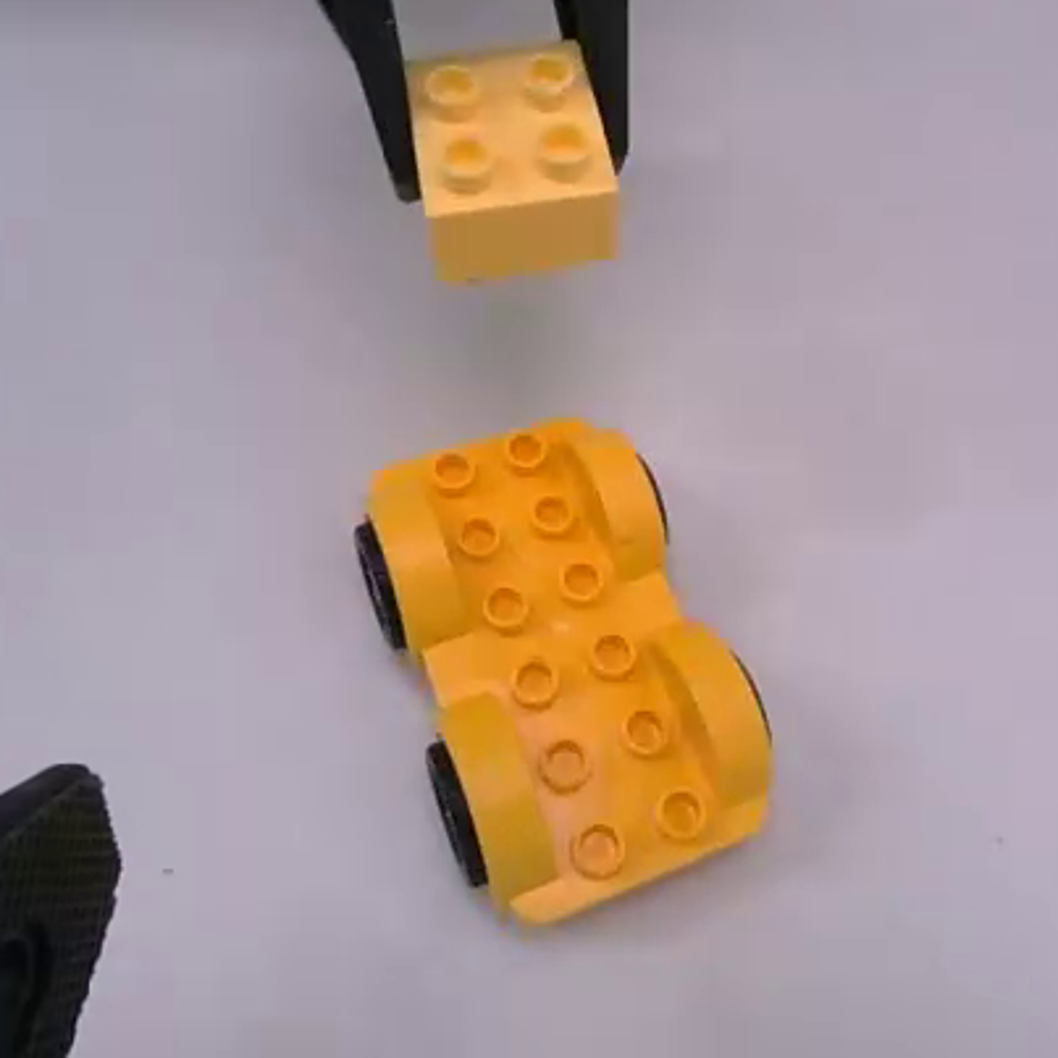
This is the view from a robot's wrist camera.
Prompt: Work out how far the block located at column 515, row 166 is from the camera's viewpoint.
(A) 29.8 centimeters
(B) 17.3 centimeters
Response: B

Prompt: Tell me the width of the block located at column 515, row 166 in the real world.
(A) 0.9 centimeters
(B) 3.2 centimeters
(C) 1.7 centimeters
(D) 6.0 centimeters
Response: B

